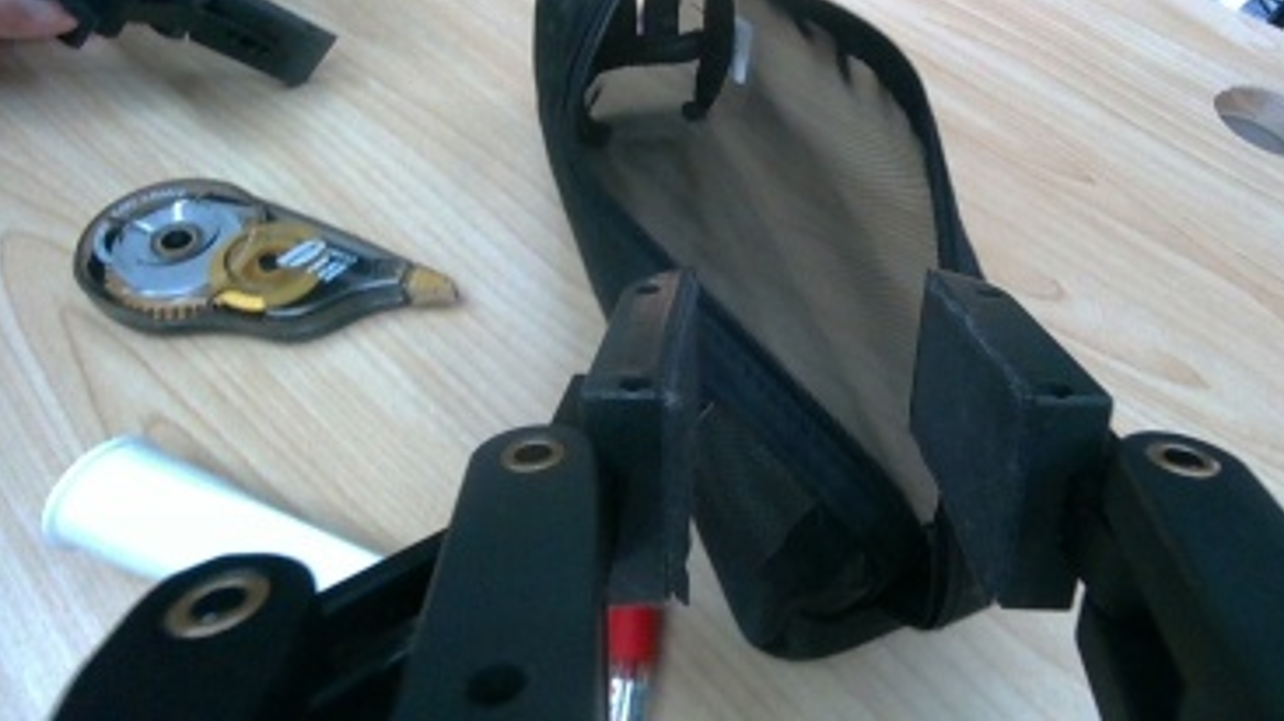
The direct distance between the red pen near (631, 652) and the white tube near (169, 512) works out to 10.4 centimetres.
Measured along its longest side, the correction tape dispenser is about 9.5 centimetres.
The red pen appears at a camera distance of 16.7 centimetres.
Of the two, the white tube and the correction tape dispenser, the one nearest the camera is the white tube.
